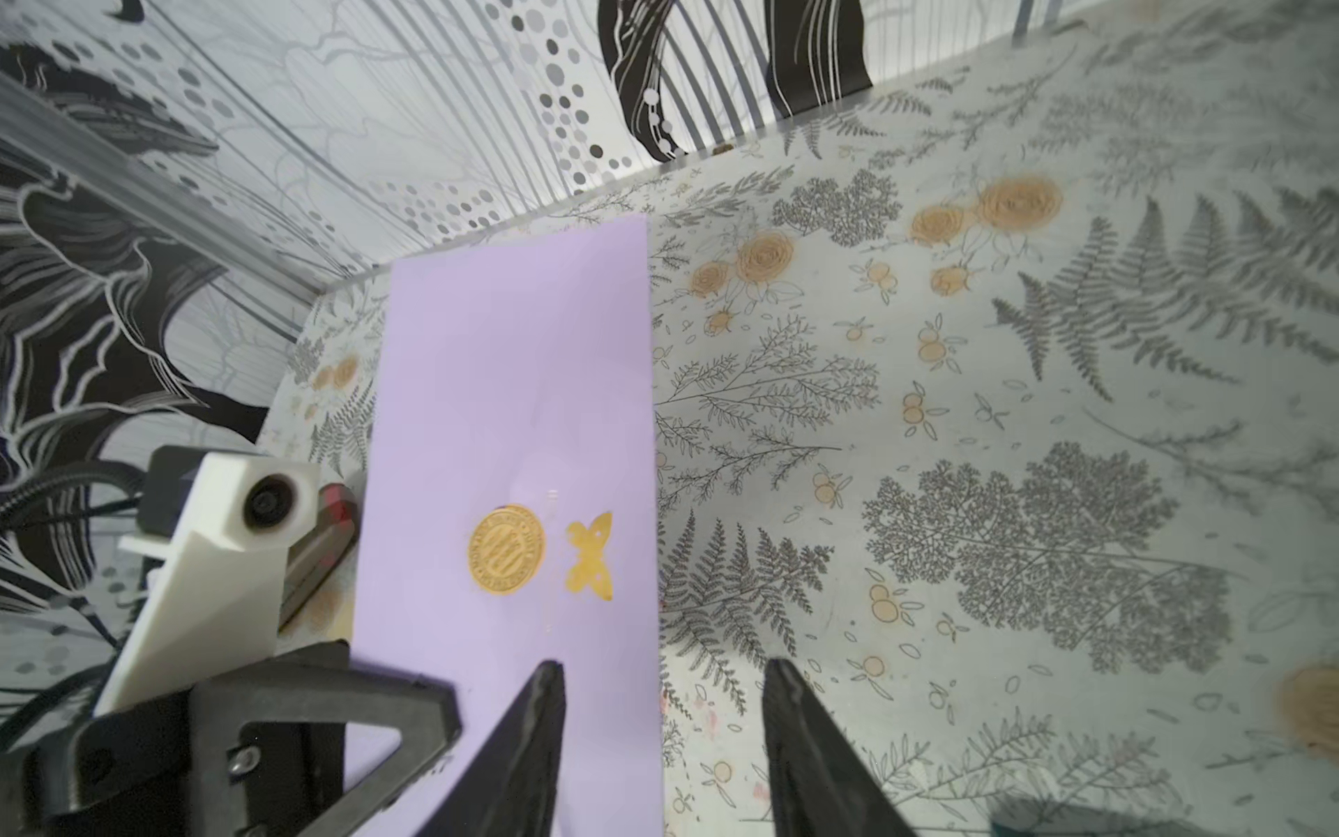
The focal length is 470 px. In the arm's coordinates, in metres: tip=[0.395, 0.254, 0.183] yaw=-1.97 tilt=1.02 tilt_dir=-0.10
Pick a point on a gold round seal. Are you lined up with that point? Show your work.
Gold round seal: pixel (505, 548)
Going straight down, the gripper lands at: (814, 685)
Gap right in the image ≈ -0.067 m
Gap up in the image ≈ 0.037 m
Image right, in the arm's axes = (cos(yaw), sin(yaw)) = (cos(-1.97), sin(-1.97)) = (-0.389, -0.921)
Image up, in the arm's axes = (-sin(yaw), cos(yaw)) = (0.921, -0.389)
Move = gap right × image right + gap up × image up = -0.067 × (-0.389, -0.921) + 0.037 × (0.921, -0.389) = (0.060, 0.047) m
New position = tip + move = (0.395, 0.254) + (0.060, 0.047) = (0.455, 0.301) m
Distance to move = √(0.060² + 0.047²) = 0.076 m
Lined up (within 0.02 m)? 0.076 ≥ 0.02, so no
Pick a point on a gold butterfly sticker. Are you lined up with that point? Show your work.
Gold butterfly sticker: pixel (589, 553)
Going straight down, the gripper lands at: (814, 685)
Gap right in the image ≈ -0.038 m
Gap up in the image ≈ 0.034 m
Image right, in the arm's axes = (cos(yaw), sin(yaw)) = (cos(-1.97), sin(-1.97)) = (-0.389, -0.921)
Image up, in the arm's axes = (-sin(yaw), cos(yaw)) = (0.921, -0.389)
Move = gap right × image right + gap up × image up = -0.038 × (-0.389, -0.921) + 0.034 × (0.921, -0.389) = (0.046, 0.022) m
New position = tip + move = (0.395, 0.254) + (0.046, 0.022) = (0.441, 0.276) m
Distance to move = √(0.046² + 0.022²) = 0.051 m
Lined up (within 0.02 m)? 0.051 ≥ 0.02, so no
